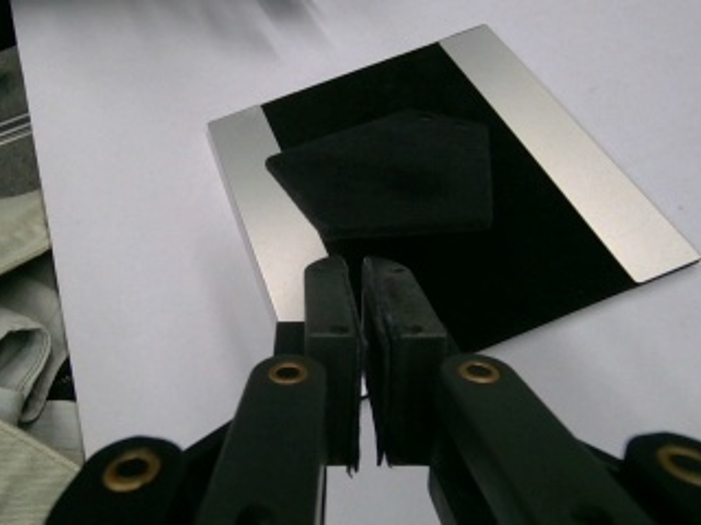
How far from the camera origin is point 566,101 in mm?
240

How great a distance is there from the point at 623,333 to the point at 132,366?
19.1cm

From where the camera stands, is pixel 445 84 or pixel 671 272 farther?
pixel 445 84

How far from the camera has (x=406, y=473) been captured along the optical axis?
0.167 meters

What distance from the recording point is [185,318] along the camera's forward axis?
19.6cm

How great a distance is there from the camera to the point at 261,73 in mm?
261

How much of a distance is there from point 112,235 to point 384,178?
130 mm

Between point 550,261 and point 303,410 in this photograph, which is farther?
point 550,261

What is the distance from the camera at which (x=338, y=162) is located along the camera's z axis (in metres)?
0.226

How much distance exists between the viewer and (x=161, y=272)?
20.6 cm

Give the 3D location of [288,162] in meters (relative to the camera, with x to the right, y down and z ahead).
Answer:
(-0.031, -0.048, 0.228)

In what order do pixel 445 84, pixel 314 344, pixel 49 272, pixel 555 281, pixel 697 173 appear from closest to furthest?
pixel 314 344, pixel 555 281, pixel 697 173, pixel 445 84, pixel 49 272

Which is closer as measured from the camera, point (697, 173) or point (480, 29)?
point (697, 173)

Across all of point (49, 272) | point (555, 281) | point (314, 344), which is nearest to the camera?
point (314, 344)

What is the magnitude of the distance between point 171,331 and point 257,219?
0.062 m

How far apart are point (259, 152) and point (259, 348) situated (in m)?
0.101

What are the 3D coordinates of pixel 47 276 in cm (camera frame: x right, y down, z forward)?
(-18.7, 0.9, 27.9)

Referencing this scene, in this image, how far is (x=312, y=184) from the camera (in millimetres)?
221

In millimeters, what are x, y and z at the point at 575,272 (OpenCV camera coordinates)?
(89, 4, 196)

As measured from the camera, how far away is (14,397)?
223 millimetres

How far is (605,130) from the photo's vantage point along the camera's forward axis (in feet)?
0.758

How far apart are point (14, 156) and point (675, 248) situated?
4.499ft

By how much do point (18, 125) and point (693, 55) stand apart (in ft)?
4.685
